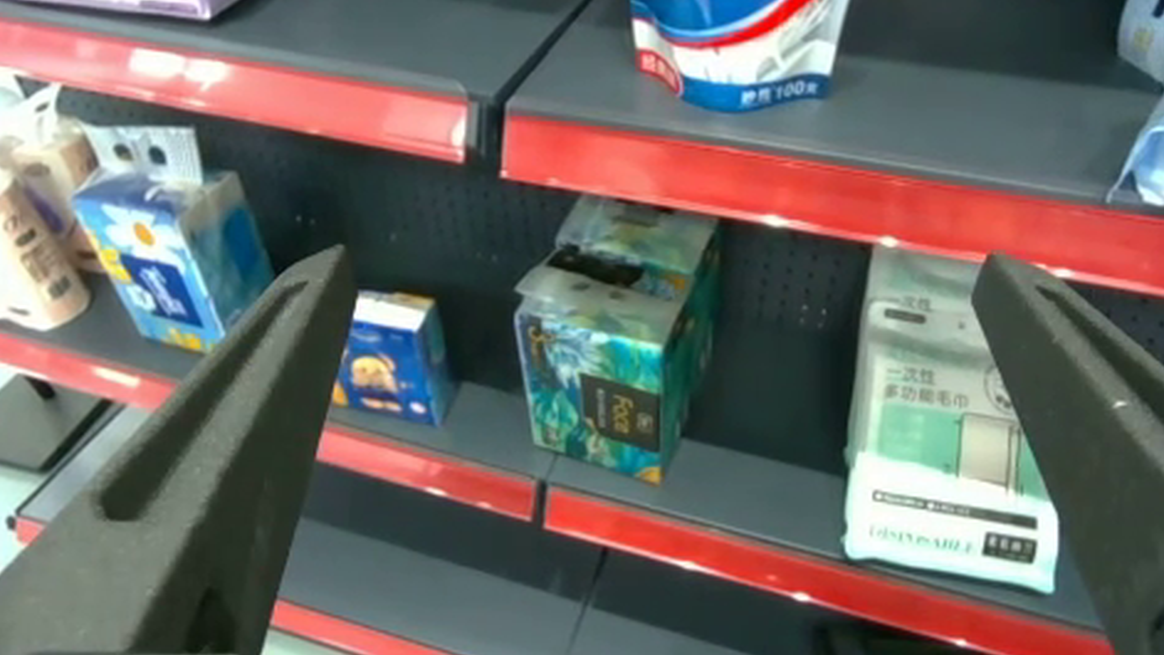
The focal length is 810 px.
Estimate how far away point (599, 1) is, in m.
0.607
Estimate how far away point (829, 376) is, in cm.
82.8
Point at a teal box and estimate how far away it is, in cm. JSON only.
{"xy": [174, 233], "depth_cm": 72.0}
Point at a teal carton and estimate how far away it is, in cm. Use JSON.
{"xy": [394, 381], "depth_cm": 74.5}
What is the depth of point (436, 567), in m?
1.025
